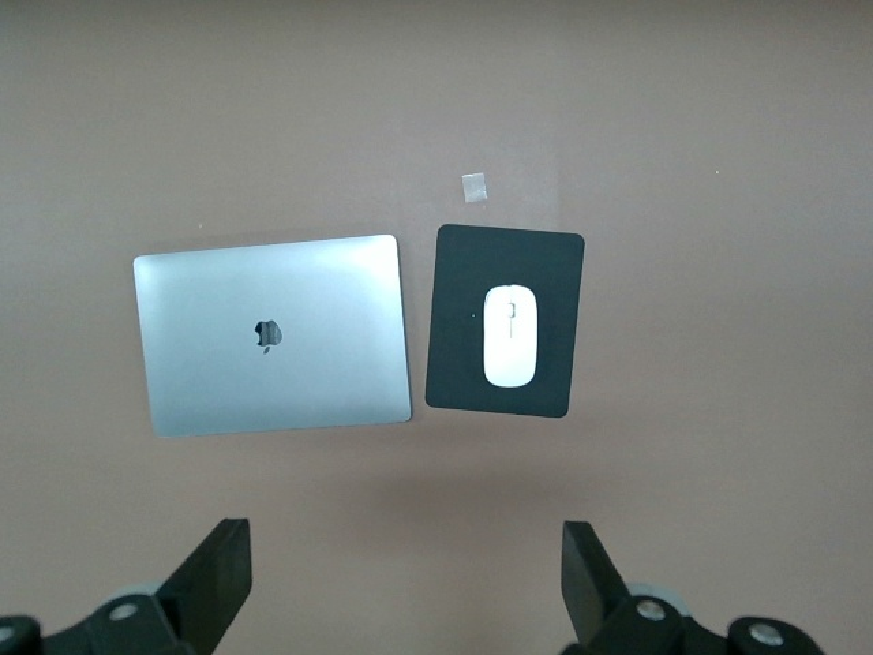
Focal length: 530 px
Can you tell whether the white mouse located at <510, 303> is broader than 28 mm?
yes

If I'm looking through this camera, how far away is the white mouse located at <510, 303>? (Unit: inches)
22.6 in

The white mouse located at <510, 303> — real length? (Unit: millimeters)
111 mm

